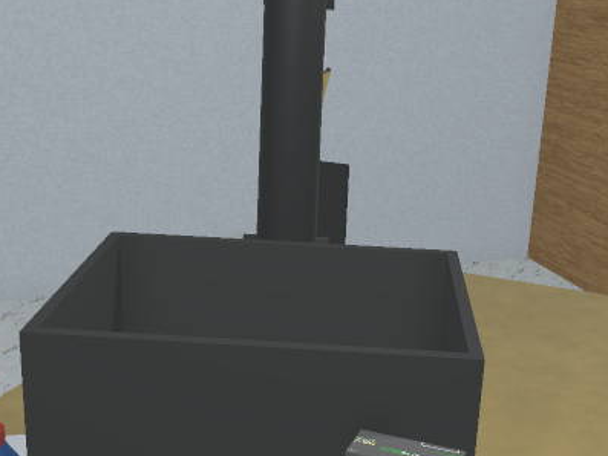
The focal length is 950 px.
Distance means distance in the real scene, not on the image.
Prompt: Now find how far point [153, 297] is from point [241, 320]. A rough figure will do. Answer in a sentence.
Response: The straight-line distance between point [241, 320] and point [153, 297] is 106mm.

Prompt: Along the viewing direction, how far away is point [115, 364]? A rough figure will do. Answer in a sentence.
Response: The distance between the camera and point [115, 364] comes out to 824mm.

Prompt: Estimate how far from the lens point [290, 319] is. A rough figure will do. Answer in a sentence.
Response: In this image, the depth of point [290, 319] is roughly 1110mm.

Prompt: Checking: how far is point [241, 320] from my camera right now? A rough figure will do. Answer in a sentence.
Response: Point [241, 320] lies at roughly 1115mm from the camera.

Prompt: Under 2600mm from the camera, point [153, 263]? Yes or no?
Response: yes

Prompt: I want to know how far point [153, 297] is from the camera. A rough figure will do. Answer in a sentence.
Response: The distance between the lens and point [153, 297] is 1115mm.

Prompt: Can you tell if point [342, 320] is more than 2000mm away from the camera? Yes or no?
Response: no

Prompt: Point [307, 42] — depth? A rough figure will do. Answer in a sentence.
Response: The photo places point [307, 42] at a depth of 1193mm.

